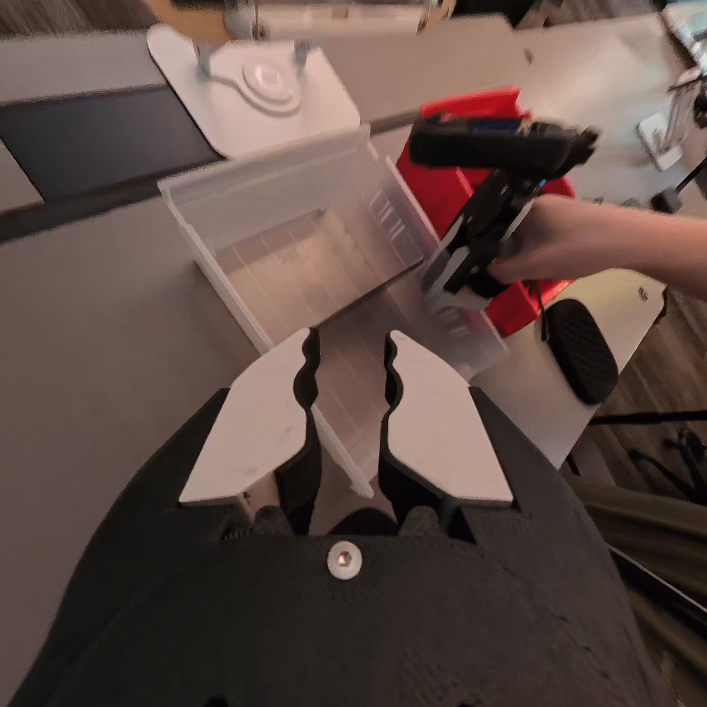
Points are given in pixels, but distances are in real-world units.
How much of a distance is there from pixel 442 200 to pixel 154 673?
17.27 inches

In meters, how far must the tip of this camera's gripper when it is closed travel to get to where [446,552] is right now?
0.104

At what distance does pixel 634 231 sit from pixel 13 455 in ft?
1.633

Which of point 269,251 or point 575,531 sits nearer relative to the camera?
point 575,531

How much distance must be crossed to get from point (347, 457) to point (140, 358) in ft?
0.686

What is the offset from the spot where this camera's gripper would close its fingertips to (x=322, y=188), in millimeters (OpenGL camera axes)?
(-35, 182, -200)

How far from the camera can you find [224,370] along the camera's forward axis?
299 mm

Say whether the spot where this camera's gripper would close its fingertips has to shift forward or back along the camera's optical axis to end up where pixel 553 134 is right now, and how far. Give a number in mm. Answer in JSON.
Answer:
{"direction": "forward", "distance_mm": 60}

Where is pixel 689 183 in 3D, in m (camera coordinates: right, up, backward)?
(1.148, 0.579, -1.012)

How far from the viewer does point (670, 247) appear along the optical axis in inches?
8.58

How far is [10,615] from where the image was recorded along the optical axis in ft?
0.692

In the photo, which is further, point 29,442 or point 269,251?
point 269,251

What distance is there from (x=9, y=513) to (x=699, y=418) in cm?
124.3

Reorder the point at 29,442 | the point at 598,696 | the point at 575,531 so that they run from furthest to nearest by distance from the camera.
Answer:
1. the point at 29,442
2. the point at 575,531
3. the point at 598,696

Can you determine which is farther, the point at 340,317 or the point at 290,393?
the point at 340,317

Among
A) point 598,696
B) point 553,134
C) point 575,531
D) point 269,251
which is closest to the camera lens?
point 598,696

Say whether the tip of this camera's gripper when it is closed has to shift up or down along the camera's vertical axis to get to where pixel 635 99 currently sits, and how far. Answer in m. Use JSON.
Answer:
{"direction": "up", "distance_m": 0.817}

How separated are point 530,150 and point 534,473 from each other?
0.237 m

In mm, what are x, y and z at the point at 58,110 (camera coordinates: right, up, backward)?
(-282, 233, -284)

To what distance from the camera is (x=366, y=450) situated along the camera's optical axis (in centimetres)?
34.2

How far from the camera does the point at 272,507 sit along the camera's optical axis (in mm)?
61

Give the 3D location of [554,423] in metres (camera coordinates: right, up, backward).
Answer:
(0.324, -0.113, -0.478)

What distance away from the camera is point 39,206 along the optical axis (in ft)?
0.865

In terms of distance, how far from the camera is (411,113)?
1.583ft

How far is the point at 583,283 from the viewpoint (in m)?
0.590

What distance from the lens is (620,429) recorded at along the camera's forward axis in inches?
67.00

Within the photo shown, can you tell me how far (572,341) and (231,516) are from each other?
0.603 metres
